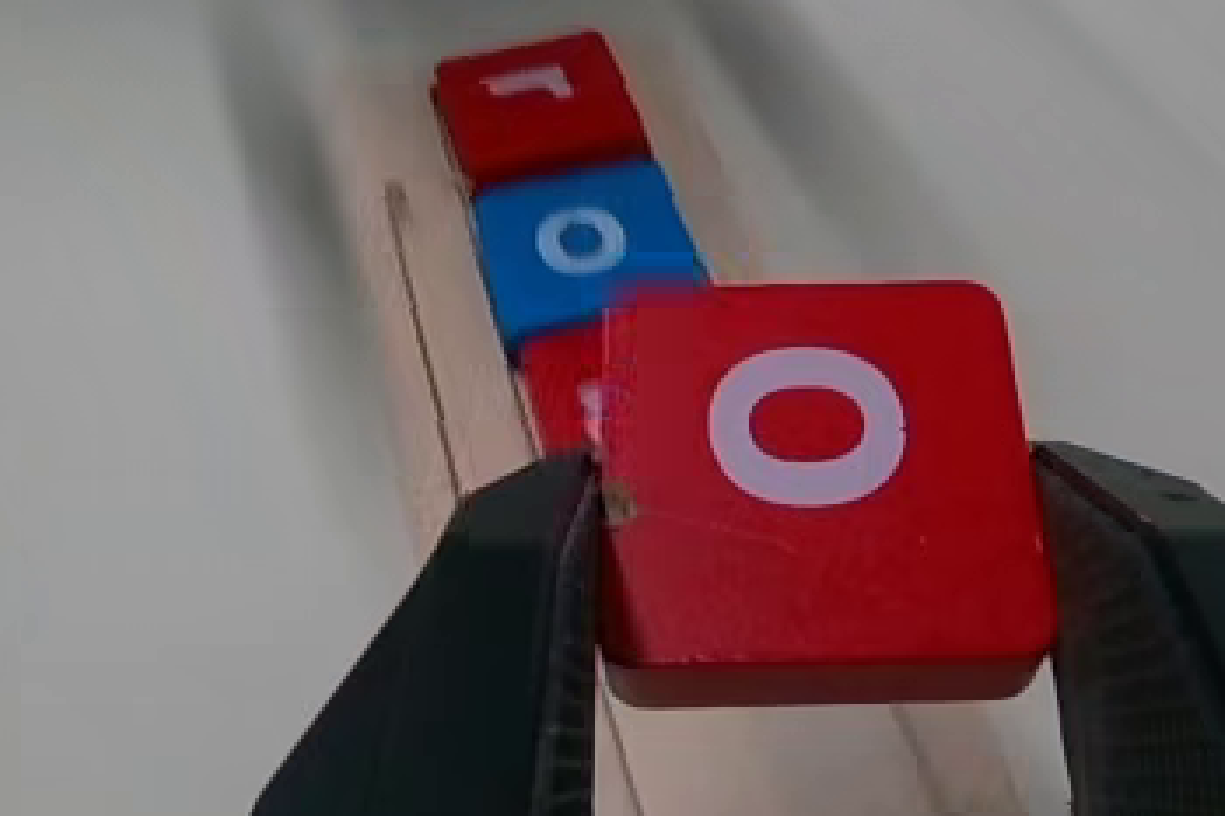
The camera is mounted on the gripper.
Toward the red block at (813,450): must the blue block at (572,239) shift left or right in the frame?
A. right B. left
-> A
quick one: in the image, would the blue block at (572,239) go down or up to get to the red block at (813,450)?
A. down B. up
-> A
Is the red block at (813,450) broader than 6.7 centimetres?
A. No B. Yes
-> A
